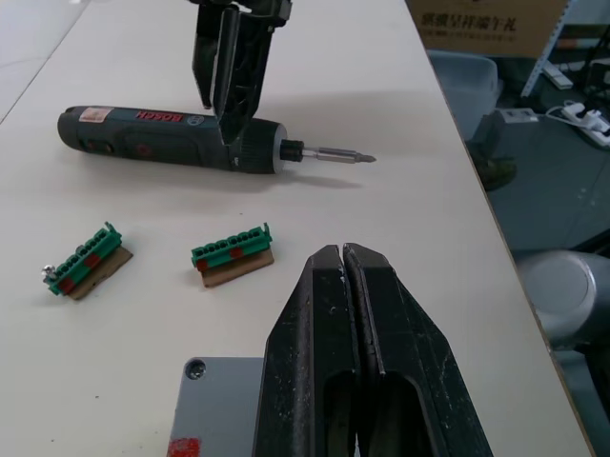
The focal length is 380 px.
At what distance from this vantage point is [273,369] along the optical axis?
60 mm

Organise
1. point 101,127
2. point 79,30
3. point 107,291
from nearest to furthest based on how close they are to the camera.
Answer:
point 107,291 < point 101,127 < point 79,30

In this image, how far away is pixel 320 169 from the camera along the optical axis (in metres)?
0.290

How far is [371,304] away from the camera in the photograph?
69 mm

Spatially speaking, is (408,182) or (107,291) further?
(408,182)

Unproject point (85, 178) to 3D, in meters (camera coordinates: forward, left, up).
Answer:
(0.289, 0.172, 0.038)

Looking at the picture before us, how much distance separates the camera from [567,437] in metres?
0.177

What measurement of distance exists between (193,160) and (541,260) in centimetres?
33.7

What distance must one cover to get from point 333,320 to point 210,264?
16.9 centimetres

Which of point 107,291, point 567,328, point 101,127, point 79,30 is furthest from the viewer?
point 79,30

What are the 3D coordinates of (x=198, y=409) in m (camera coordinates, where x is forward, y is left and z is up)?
(0.134, 0.039, -0.066)

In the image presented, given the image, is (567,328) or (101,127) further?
(567,328)

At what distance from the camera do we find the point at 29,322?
216mm

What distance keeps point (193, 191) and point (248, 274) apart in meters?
0.085

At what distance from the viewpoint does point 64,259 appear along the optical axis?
0.242 m

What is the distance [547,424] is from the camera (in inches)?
7.12

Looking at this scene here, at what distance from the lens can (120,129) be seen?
27.1 centimetres

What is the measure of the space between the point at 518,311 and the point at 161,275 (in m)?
0.216

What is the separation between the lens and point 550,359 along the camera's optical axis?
19.9cm

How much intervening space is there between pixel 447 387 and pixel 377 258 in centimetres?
2.9

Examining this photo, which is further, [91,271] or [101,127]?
[101,127]

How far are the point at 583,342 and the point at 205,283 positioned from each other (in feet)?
1.111

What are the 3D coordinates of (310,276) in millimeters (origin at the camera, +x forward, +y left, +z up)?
(75, -1, -10)
